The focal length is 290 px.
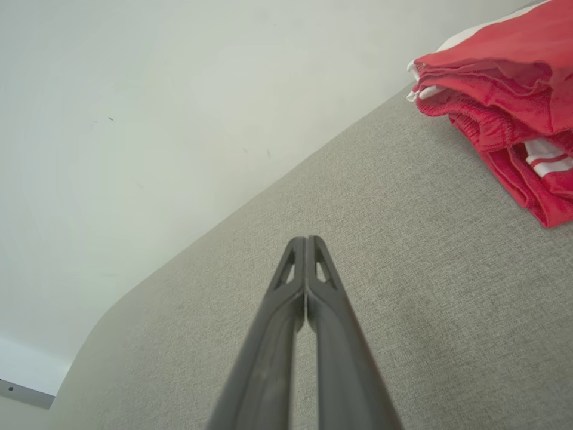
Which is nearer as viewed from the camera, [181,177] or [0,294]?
[181,177]

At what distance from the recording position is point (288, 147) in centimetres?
62.4

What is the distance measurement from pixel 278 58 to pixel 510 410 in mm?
573

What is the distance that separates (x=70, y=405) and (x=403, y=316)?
53.0 cm

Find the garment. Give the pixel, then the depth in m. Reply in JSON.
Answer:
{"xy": [567, 102], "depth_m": 0.131}

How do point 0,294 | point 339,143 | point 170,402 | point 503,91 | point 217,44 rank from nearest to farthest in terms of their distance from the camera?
point 503,91, point 170,402, point 339,143, point 217,44, point 0,294

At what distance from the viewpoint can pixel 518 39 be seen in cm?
17.4

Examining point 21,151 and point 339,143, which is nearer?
point 339,143

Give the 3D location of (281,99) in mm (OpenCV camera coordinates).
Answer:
(-9, -219, 575)

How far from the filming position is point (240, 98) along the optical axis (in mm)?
577

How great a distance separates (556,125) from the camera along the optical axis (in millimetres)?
134

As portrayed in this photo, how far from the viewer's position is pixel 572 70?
118mm

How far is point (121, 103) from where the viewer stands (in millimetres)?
589

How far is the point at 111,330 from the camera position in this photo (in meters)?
0.520

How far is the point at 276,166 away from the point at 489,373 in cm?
56.1

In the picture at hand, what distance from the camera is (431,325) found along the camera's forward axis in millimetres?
164

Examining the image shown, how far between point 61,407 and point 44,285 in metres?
0.525

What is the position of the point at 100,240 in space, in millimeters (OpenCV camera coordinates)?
(-466, 67, 768)
